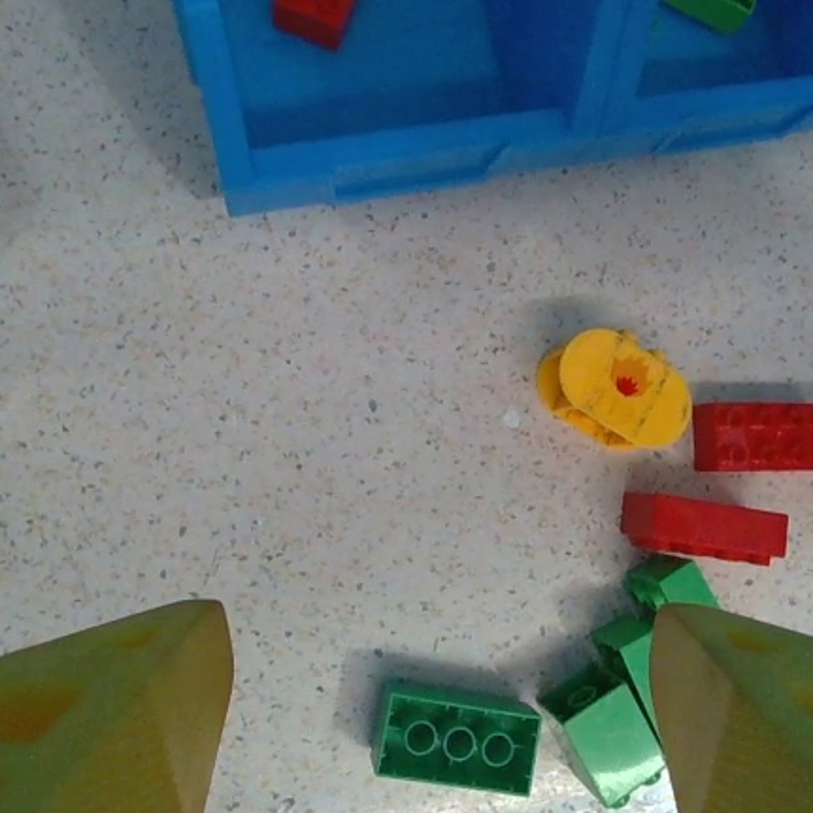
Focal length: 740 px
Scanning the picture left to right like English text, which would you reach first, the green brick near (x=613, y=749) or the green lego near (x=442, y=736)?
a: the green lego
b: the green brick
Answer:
a
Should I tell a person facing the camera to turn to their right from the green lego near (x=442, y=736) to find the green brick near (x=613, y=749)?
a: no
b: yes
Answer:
a
